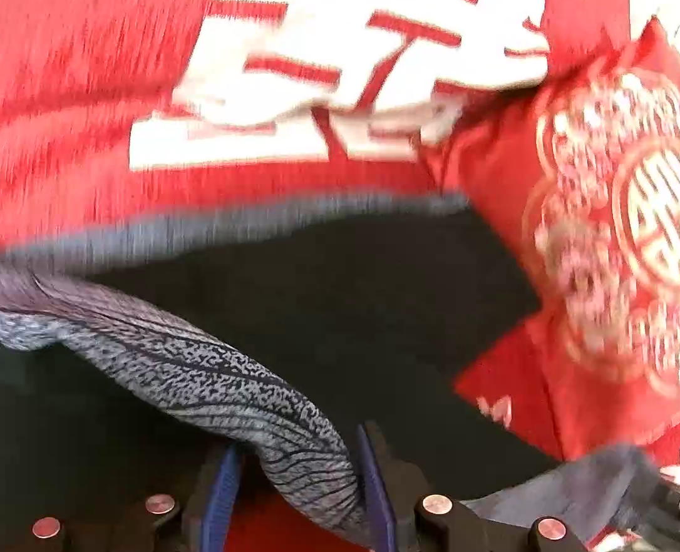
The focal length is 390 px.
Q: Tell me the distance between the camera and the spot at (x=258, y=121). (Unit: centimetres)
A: 30.5 centimetres
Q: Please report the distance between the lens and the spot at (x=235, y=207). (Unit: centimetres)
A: 24.9 centimetres
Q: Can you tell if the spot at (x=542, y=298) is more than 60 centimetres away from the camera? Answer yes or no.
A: no
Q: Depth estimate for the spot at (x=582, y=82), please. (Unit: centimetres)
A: 30.5 centimetres
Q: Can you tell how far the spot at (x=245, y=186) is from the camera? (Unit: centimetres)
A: 27.3 centimetres
